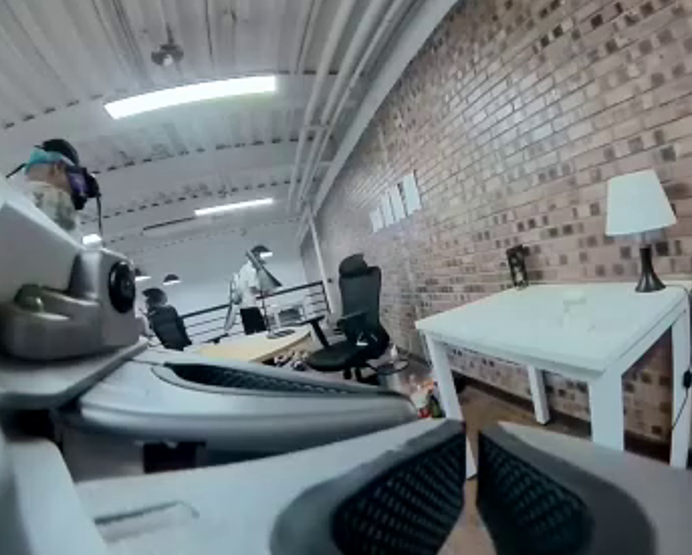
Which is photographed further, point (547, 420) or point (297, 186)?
point (297, 186)

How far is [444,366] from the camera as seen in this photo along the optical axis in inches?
45.38

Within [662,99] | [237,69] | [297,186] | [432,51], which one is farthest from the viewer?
[297,186]

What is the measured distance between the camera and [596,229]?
2.775ft

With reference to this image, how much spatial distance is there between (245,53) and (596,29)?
8.979 feet

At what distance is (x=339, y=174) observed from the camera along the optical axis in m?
4.272

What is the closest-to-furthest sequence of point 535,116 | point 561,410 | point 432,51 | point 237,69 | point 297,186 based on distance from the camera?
point 535,116
point 561,410
point 432,51
point 237,69
point 297,186

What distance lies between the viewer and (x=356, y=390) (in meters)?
0.118

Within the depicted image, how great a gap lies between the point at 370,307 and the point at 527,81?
1845 millimetres

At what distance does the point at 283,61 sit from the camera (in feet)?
8.673

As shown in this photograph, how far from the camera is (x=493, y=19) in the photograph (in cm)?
109.6

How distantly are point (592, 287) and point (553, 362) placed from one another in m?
0.574

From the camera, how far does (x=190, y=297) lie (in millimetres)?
5451

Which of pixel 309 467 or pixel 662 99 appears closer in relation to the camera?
pixel 309 467

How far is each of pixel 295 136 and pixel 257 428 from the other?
4780 mm

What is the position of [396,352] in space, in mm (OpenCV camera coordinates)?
(515, 813, 3273)

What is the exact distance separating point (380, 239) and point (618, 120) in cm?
253.4

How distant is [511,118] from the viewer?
3.760 ft

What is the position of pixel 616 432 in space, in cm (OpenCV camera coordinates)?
(50.7, 33.3, 40.8)

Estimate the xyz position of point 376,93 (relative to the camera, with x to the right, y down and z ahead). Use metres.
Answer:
(0.178, -1.673, 2.588)

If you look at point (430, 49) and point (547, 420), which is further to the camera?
point (430, 49)

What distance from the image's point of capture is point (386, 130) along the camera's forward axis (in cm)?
249.9

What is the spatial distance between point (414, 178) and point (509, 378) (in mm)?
1552
